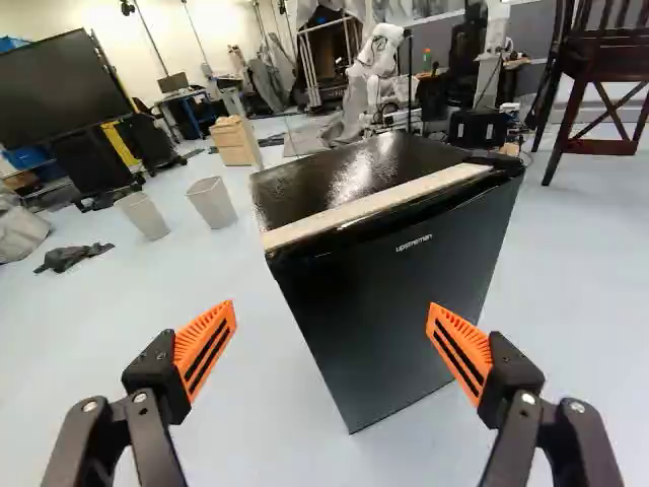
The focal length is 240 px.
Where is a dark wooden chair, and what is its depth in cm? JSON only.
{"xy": [599, 77], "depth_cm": 132.3}
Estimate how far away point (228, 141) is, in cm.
325.2
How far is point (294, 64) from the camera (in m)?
6.340
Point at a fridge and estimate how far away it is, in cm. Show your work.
Position in the image: (395, 295)
Edge pixels: (290, 310), (514, 200)
Span in the image = sqrt((514 - 290)**2 + (310 - 200)**2) = 250 px
True span ~ 46.2 cm
Depth = focal length * true span / span in the image = 240 * 46.2 / 250 = 44.4 cm
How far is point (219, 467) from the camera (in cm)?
81.0
